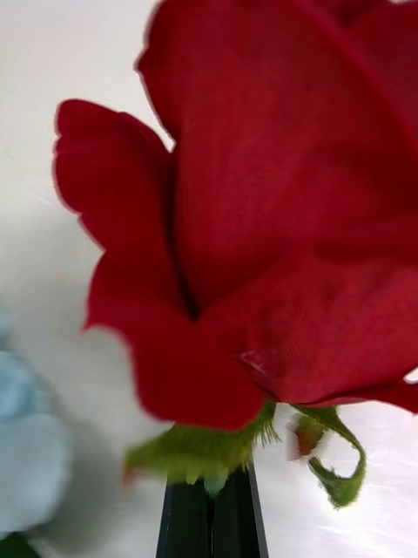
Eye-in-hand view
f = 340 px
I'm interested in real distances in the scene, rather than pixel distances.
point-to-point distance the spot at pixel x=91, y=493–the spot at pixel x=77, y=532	1.6 cm
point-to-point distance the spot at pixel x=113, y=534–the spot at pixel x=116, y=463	2.7 cm
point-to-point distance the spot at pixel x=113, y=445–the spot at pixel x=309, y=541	7.4 cm
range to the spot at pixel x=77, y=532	12.9 cm
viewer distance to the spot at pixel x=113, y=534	12.6 cm
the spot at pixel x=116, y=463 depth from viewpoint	12.5 cm
